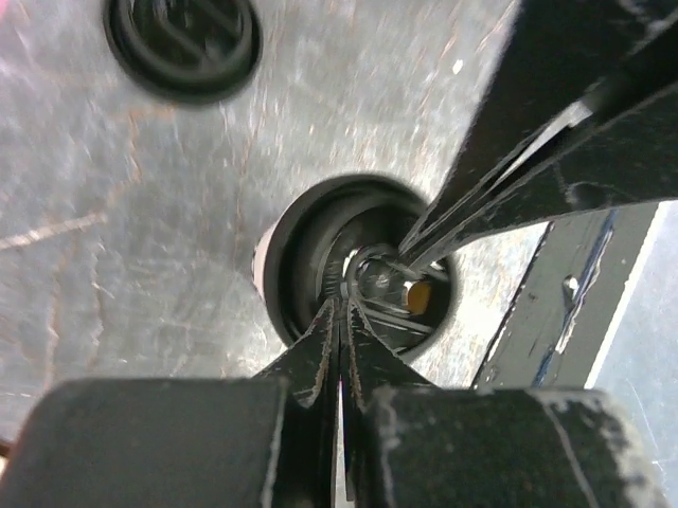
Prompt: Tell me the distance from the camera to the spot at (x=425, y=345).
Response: 17.9 cm

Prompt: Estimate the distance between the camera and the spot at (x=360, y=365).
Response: 8.7 cm

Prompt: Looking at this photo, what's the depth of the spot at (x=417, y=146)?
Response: 31.5 cm

